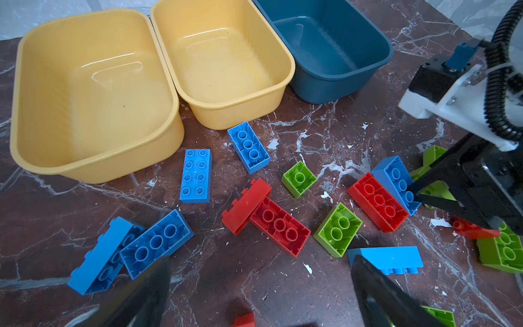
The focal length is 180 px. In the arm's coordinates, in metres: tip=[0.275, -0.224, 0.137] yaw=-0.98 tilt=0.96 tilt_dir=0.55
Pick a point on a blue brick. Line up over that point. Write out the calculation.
Blue brick: pixel (93, 276)
Where the gripper would land: (251, 268)
Offset right in the image ≈ -0.147 m
Offset up in the image ≈ -0.005 m
Image right, in the arm's axes = (cos(yaw), sin(yaw)) = (cos(-0.98), sin(-0.98)) = (0.557, -0.830)
Image up, in the arm's axes = (-sin(yaw), cos(yaw)) = (0.830, 0.557)
Move = offset right × image right + offset up × image up = -0.147 × (0.557, -0.830) + (-0.005) × (0.830, 0.557) = (-0.086, 0.119) m
New position = tip + move = (0.275, -0.224) + (-0.086, 0.119) = (0.189, -0.105) m
Length of the move = √((-0.086)² + 0.119²) = 0.147 m
Lined up before moving (within 0.02 m)? 0.147 ≥ 0.02, so no
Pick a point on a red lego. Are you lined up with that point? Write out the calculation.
Red lego: pixel (380, 206)
Where the gripper would land: (251, 268)
Offset right in the image ≈ 0.156 m
Offset up in the image ≈ 0.063 m
Image right, in the arm's axes = (cos(yaw), sin(yaw)) = (cos(-0.98), sin(-0.98)) = (0.557, -0.830)
Image up, in the arm's axes = (-sin(yaw), cos(yaw)) = (0.830, 0.557)
Move = offset right × image right + offset up × image up = 0.156 × (0.557, -0.830) + 0.063 × (0.830, 0.557) = (0.139, -0.094) m
New position = tip + move = (0.275, -0.224) + (0.139, -0.094) = (0.414, -0.318) m
Length of the move = √(0.139² + (-0.094)²) = 0.168 m
Lined up (within 0.02 m)? 0.168 ≥ 0.02, so no
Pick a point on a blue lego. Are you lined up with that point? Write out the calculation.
Blue lego: pixel (253, 154)
Where the gripper would land: (251, 268)
Offset right in the image ≈ 0.000 m
Offset up in the image ≈ 0.128 m
Image right, in the arm's axes = (cos(yaw), sin(yaw)) = (cos(-0.98), sin(-0.98)) = (0.557, -0.830)
Image up, in the arm's axes = (-sin(yaw), cos(yaw)) = (0.830, 0.557)
Move = offset right × image right + offset up × image up = 0.000 × (0.557, -0.830) + 0.128 × (0.830, 0.557) = (0.106, 0.071) m
New position = tip + move = (0.275, -0.224) + (0.106, 0.071) = (0.381, -0.153) m
Length of the move = √(0.106² + 0.071²) = 0.128 m
Lined up (within 0.02 m)? 0.128 ≥ 0.02, so no
